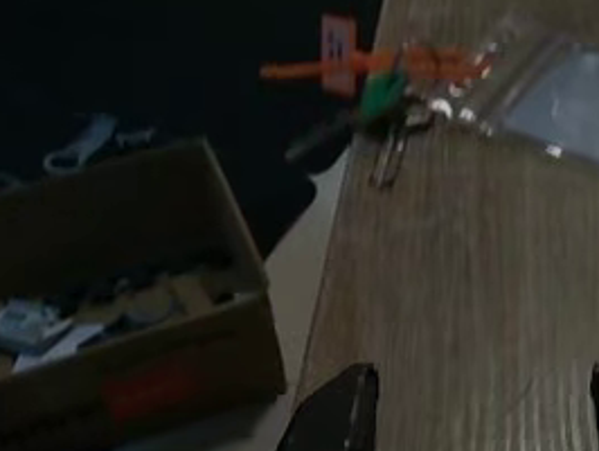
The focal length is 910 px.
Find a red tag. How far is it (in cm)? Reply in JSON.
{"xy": [147, 393], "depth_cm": 95.5}
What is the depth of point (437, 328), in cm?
22.4
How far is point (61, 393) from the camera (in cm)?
90.3
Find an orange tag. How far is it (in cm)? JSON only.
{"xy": [338, 28], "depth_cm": 30.2}
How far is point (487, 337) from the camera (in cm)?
22.2
